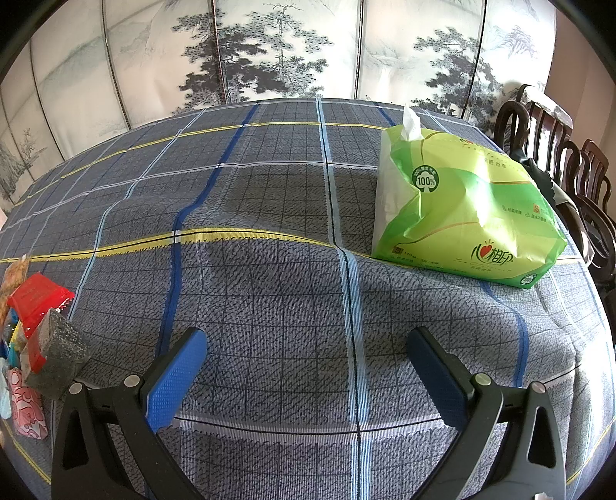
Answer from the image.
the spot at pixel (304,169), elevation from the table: 0 mm.
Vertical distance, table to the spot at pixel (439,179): 55 mm.
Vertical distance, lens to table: 115 mm.
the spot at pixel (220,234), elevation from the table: 15 mm.
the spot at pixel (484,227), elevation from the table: 46 mm.
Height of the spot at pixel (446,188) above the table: 53 mm.
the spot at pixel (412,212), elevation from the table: 41 mm.
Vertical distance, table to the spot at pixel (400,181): 48 mm.
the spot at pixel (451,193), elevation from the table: 52 mm.
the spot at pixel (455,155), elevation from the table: 66 mm.
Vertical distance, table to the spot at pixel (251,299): 0 mm.
